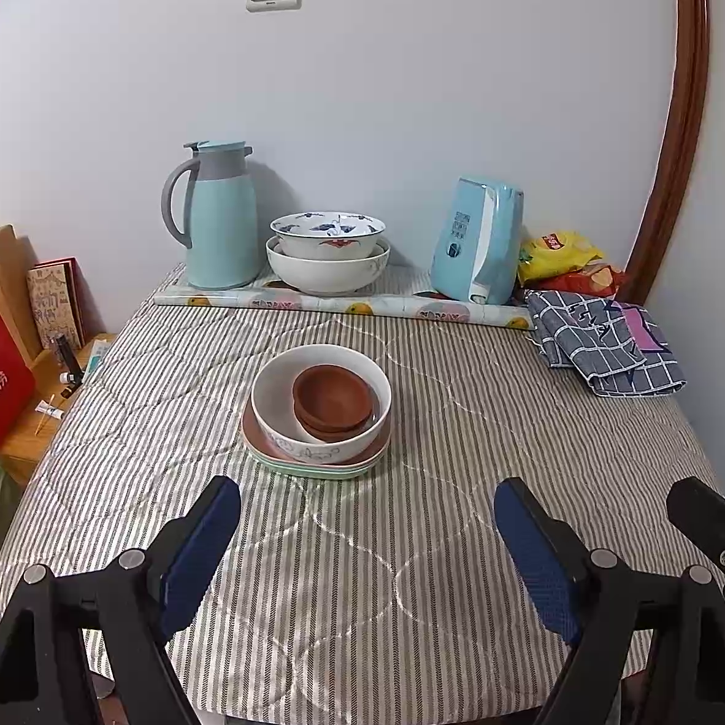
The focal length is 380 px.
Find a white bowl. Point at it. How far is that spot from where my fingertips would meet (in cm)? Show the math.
Where the fingertips would meet: at (367, 479), depth ≈ 13.1 cm
White bowl: at (273, 382), depth ≈ 34.2 cm
Forward = object depth − fingertip depth = 34.2 − 13.1 = 21.1 cm
Right of the fingertips ≈ -8.7 cm
Down from the fingertips ≈ -3.4 cm
Straight-line distance = √(forward² + right² + down²) = √(21.1² + (-8.7)² + (-3.4)²) = 23.1 cm
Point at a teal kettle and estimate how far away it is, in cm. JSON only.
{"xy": [218, 235], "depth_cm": 52.1}
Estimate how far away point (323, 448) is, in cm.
29.4
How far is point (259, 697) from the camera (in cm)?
19.5
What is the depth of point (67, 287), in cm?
62.8
